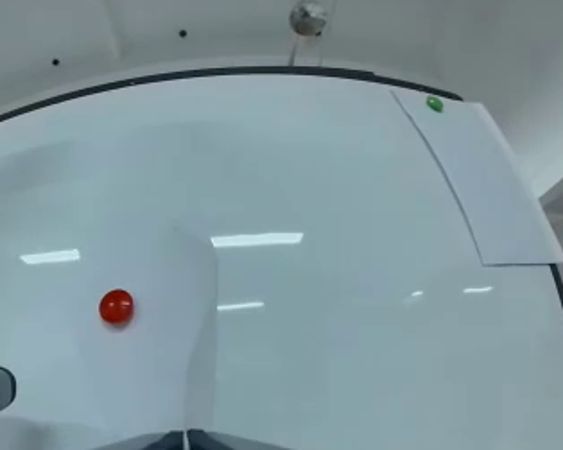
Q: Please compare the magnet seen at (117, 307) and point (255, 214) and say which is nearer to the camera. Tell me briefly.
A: The magnet seen at (117, 307), by the look of it.
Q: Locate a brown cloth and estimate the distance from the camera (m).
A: This image doesn't seem to have a brown cloth in it.
